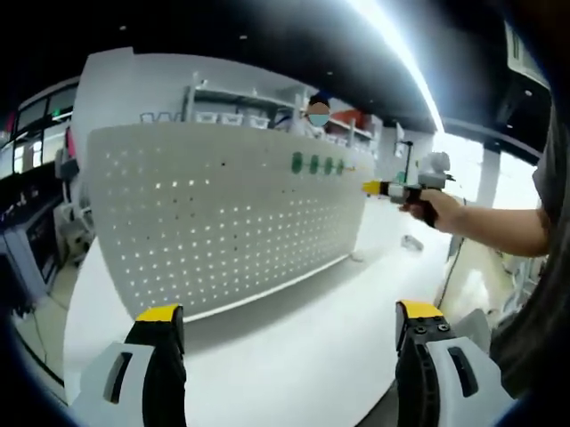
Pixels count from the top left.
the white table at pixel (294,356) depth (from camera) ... 28.3 cm.
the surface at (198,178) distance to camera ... 25.8 cm.
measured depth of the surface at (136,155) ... 18.4 cm.
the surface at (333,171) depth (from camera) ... 45.7 cm.
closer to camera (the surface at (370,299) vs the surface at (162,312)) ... The surface at (162,312).
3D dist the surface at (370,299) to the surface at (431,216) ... 27.5 cm.
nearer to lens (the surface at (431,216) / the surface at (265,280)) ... The surface at (431,216).
